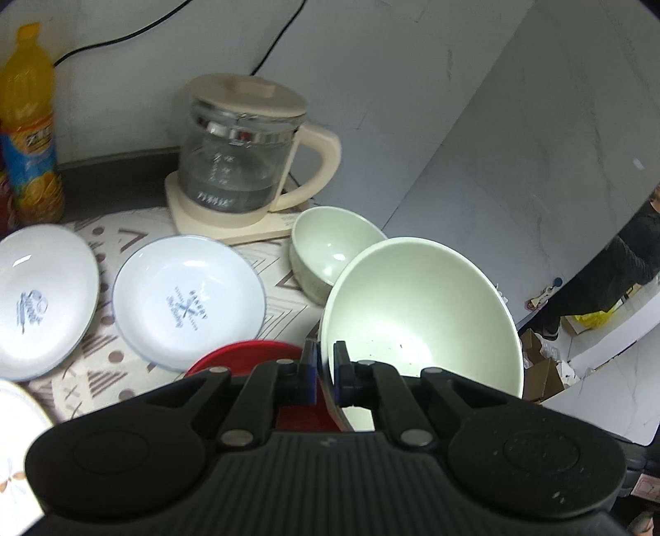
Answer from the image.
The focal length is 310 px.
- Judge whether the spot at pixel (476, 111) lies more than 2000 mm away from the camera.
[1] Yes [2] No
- 2
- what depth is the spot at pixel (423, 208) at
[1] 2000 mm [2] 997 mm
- 2
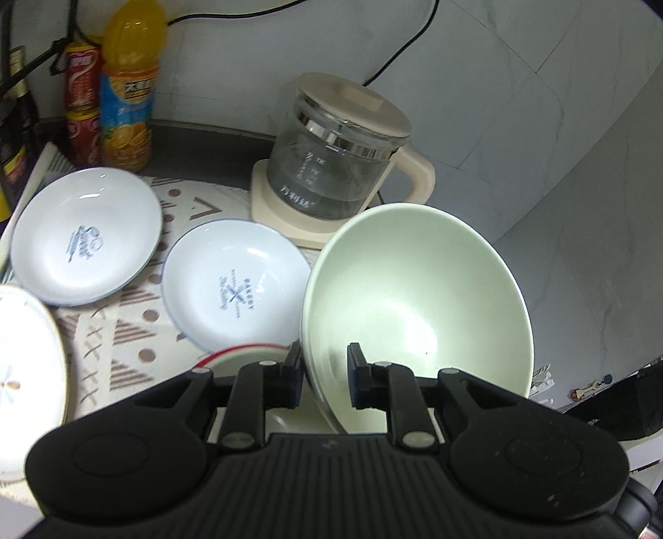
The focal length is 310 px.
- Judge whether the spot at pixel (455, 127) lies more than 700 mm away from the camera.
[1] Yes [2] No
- 2
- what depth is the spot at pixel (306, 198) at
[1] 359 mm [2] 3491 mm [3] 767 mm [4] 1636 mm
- 1
